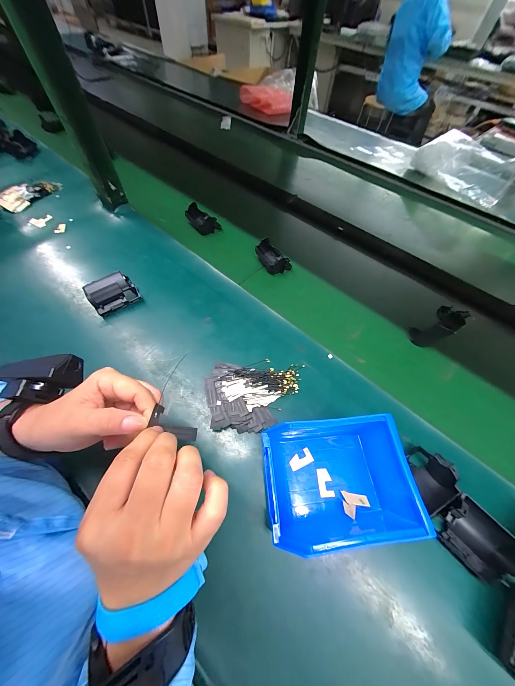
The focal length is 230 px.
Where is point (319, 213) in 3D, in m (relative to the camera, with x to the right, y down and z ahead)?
(0.159, -0.330, 0.577)

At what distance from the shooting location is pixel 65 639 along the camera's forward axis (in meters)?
0.155

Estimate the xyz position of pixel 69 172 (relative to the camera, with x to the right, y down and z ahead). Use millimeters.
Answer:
(-468, -425, 564)

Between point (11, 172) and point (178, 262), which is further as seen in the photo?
point (11, 172)

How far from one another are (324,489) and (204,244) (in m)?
0.522

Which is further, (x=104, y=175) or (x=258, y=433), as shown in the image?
(x=104, y=175)

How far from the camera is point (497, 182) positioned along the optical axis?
2.244ft

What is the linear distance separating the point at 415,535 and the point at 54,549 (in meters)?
0.302

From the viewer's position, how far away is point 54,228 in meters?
0.474

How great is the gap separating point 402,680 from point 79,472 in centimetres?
38.9

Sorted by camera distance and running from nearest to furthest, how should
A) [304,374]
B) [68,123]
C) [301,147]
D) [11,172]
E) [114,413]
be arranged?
[114,413]
[304,374]
[68,123]
[11,172]
[301,147]

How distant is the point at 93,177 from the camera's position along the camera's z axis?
443 mm

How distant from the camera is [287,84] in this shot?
4.139 ft

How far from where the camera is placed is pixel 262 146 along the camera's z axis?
0.880 m

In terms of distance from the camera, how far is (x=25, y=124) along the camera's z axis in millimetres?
715

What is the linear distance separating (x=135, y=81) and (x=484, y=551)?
171.5cm

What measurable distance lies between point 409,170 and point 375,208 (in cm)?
30.6

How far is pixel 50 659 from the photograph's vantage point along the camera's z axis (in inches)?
5.70

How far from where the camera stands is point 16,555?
167 mm

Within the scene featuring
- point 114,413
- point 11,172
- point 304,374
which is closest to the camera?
point 114,413

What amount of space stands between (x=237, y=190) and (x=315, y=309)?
1.691 feet

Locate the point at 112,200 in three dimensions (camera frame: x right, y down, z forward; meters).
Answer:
(-0.313, -0.309, 0.490)

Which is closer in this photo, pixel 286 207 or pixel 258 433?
pixel 258 433
